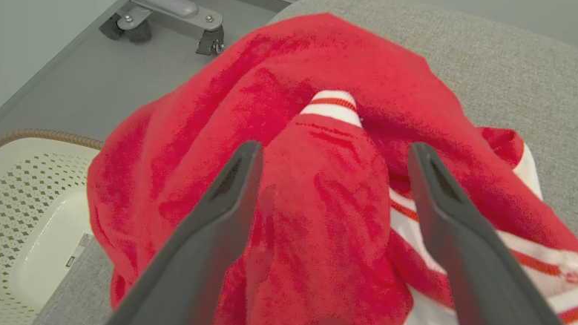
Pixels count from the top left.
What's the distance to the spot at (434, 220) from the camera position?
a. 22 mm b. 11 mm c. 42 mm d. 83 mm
d
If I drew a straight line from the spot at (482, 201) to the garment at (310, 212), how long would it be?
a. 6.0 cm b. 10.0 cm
a
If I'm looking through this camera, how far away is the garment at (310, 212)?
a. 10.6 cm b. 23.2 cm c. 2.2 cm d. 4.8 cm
a
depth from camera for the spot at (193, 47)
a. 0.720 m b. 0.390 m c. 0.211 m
a
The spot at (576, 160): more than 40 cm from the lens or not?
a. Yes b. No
b
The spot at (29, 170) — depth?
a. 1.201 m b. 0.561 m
b
